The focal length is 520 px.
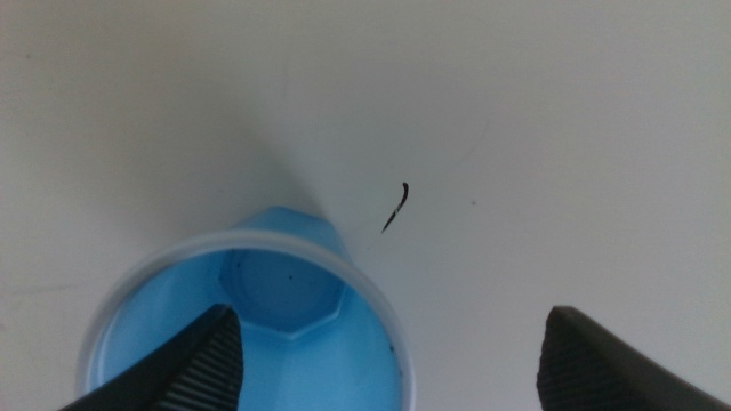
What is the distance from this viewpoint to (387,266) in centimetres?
19.5

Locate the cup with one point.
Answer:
(246, 332)

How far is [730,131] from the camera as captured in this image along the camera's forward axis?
19.2 centimetres

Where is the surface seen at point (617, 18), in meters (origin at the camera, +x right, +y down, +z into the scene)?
(0.088, -0.065, 0.182)

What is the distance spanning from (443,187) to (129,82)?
115mm

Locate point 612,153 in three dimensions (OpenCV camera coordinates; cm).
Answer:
(9.1, -1.9, 19.2)

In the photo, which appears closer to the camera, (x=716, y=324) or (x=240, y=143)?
(x=240, y=143)

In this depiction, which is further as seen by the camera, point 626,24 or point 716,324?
point 716,324

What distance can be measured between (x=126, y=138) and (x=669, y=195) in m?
0.200

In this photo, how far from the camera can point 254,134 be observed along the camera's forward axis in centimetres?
18.3

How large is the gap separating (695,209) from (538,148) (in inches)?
2.63

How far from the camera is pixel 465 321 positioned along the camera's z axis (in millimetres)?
201

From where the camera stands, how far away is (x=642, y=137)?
19.1cm

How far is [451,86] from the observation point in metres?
0.183

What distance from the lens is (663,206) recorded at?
19.7cm

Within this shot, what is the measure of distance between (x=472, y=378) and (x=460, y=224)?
6.4 cm

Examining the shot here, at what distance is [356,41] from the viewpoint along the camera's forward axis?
17.8cm
